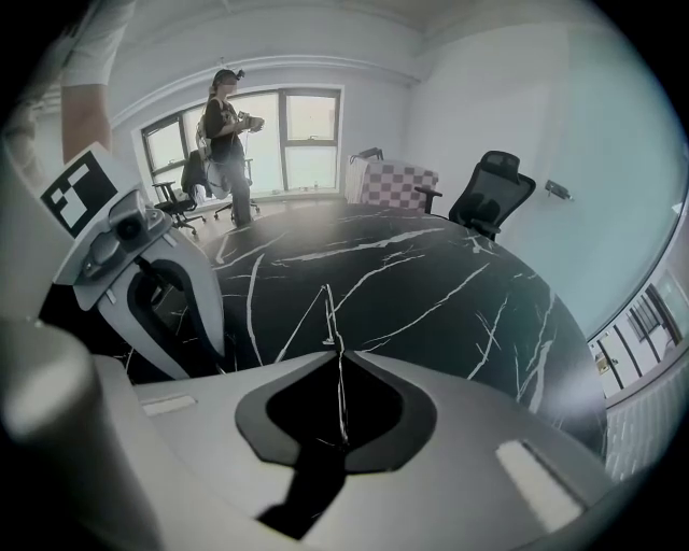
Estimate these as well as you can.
Judge whether point <266, 309> lies more than 40 centimeters away from the camera. Return a boolean.
Answer:
false
how far away is point <336, 189> from the camera in this shot
Report lengths in centimeters. Reply in plain English.
Answer:
282.1 centimeters or so.
For this image, determine the depth of point <225, 216>. Report lengths in centimeters. Reply in plain English.
Answer:
Maybe 199.0 centimeters.
Point <336, 189> from point <425, 270>, distance in centimeters? Reply in plain English.
Answer:
Around 301.0 centimeters.
